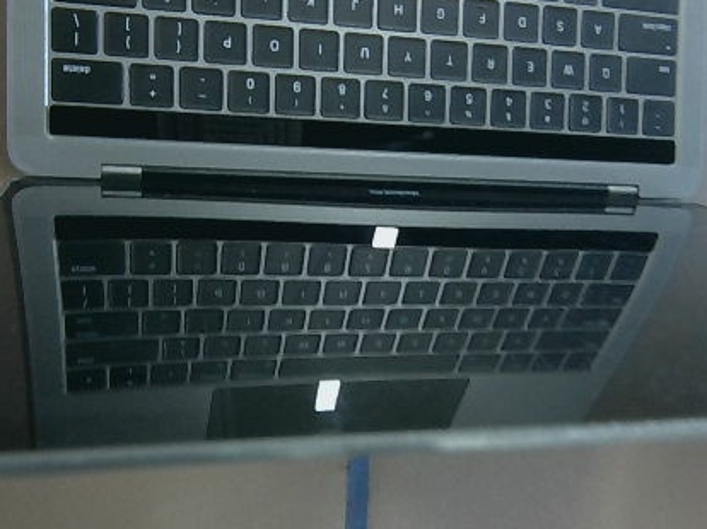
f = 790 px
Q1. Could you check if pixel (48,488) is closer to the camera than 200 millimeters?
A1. No

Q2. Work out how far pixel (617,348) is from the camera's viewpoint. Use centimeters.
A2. About 18.8 centimeters

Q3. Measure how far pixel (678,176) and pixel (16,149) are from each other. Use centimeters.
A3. About 29.0 centimeters

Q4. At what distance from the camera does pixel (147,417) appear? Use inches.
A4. About 5.3 inches

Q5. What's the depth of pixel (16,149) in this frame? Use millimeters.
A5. About 295 millimeters

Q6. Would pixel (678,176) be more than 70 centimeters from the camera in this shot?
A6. No

